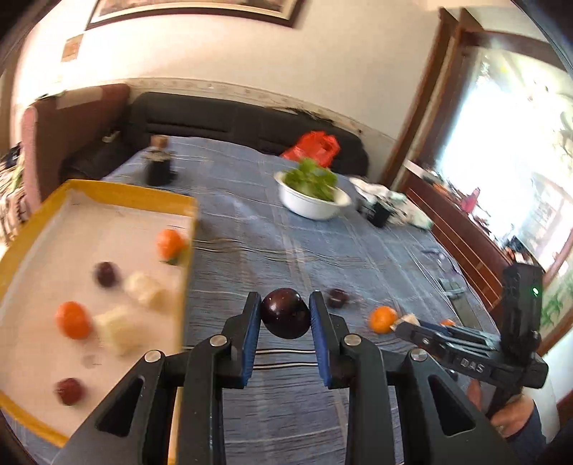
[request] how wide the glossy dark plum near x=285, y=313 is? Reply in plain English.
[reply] To grasp the glossy dark plum near x=285, y=313, the gripper must open about 2.5 centimetres.
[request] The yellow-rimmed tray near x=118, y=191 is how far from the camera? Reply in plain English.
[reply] In this image, the depth of the yellow-rimmed tray near x=118, y=191 is roughly 25.3 centimetres.
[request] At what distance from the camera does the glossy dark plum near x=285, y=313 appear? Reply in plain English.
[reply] Seen from the camera, the glossy dark plum near x=285, y=313 lies at a depth of 10.8 centimetres.
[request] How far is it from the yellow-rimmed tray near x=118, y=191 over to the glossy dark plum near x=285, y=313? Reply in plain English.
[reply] A straight line from the yellow-rimmed tray near x=118, y=191 to the glossy dark plum near x=285, y=313 would be 30.9 centimetres long.
